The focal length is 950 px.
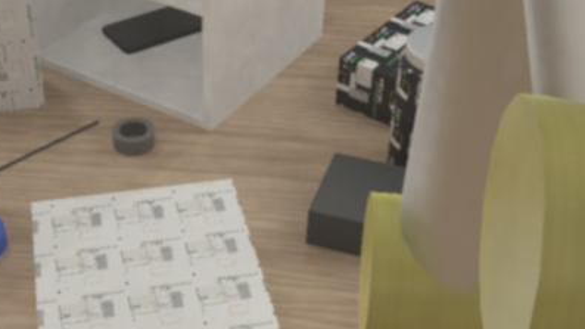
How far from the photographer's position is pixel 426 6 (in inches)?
46.77

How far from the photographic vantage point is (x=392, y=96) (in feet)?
3.509

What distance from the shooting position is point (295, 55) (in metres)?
1.200

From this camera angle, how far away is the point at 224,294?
86.8 centimetres

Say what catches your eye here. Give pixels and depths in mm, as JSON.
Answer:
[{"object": "phone", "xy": [152, 28], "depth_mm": 1213}]

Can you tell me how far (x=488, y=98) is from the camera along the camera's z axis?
47.9 cm

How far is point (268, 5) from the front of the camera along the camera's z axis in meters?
1.091

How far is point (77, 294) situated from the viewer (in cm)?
85.7

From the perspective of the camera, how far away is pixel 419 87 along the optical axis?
937mm
